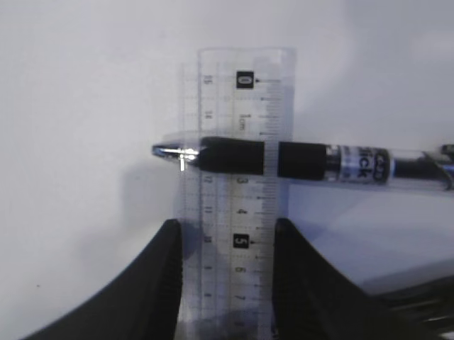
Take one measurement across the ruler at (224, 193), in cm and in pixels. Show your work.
Real size ~ 3.4 cm
Edges: (183, 192), (284, 195)
Size in pixels = sqrt((284 - 183)**2 + (195 - 192)**2) = 101 px
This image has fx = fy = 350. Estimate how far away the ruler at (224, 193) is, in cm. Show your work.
Depth = focal length * real size / size in pixels = 350 * 3.4 / 101 = 11.8 cm
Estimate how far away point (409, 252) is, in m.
0.12
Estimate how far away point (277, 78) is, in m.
0.11
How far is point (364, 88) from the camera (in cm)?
10.9
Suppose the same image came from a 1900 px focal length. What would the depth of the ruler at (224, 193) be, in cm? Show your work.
Depth = focal length * real size / size in pixels = 1900 * 3.4 / 101 = 64.0 cm
